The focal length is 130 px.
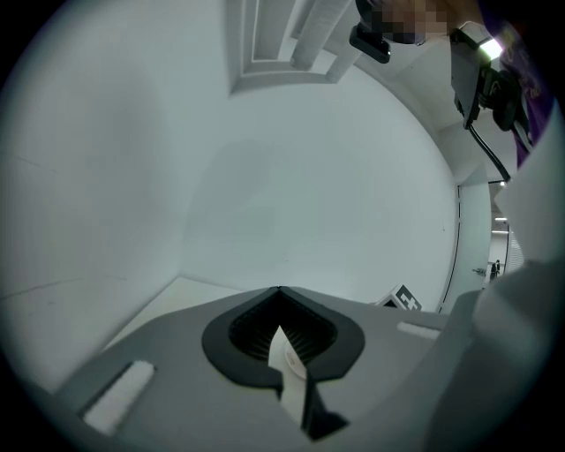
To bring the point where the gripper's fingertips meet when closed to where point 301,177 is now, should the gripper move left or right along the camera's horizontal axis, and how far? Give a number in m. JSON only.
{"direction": "right", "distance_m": 0.067}

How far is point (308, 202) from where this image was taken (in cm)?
53.7

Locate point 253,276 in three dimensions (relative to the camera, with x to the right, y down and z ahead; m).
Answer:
(-0.113, 0.201, 0.490)

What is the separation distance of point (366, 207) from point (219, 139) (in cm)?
73.7

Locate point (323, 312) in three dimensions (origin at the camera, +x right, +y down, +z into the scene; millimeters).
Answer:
(24, 51, 68)

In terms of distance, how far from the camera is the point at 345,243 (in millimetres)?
591

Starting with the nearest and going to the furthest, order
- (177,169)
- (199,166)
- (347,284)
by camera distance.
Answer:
(177,169), (199,166), (347,284)

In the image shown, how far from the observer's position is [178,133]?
1.008ft

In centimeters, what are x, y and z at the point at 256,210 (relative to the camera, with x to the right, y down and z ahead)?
(-9.9, -5.4, 48.6)

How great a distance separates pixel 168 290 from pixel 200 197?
13.10 inches

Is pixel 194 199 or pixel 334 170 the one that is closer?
pixel 194 199

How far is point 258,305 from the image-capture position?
7.9cm

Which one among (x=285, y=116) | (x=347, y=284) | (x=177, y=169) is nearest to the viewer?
(x=177, y=169)

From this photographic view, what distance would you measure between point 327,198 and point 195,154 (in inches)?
22.09

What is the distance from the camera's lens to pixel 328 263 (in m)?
0.575

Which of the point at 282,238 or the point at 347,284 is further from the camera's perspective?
the point at 347,284

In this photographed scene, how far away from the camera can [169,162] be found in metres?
0.319

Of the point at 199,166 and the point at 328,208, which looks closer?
the point at 199,166

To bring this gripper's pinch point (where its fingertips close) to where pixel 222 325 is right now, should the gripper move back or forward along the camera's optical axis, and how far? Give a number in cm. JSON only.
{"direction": "back", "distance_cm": 5.4}

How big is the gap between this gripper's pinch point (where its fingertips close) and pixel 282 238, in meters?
0.405

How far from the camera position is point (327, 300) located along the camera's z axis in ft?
0.267

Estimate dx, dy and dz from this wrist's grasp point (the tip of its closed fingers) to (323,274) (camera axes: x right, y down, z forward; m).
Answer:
(0.176, 0.170, 0.460)

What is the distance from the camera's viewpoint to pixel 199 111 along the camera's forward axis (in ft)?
1.169

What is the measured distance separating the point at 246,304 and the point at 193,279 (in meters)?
0.495

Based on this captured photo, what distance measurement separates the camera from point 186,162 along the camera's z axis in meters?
0.390

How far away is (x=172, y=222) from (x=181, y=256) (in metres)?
0.132

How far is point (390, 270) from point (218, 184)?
3.457 ft
